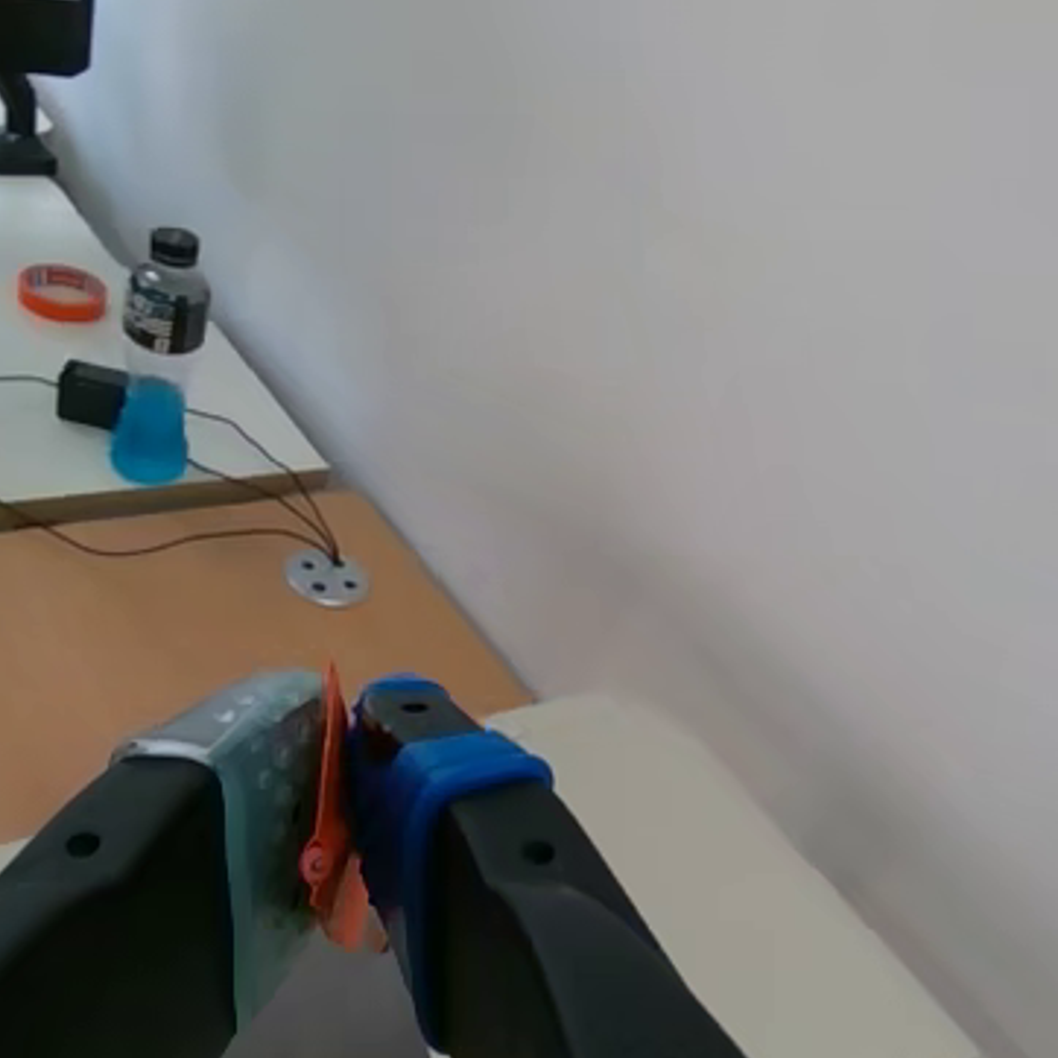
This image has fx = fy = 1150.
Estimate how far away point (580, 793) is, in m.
0.592
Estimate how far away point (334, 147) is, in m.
1.040
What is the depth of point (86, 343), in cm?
115.9
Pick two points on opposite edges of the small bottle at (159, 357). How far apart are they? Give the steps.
Physical size ≈ 22.6 cm
Endpoints: (142, 484), (178, 229)
Size in the image = √((178 − 142)² + (484 − 229)²) = 258 px
